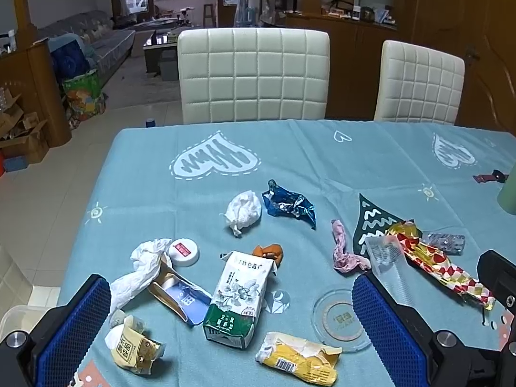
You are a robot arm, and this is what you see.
Operator: Teleop here, how wide is the green-and-white carton @ <232, 314> so I can set the jaws, in centimetres?
Robot: 5.1cm.
Operator: Which sits further from the lens, the yellow wrapper @ <309, 361> or the blue foil wrapper @ <280, 202>?
Robot: The blue foil wrapper.
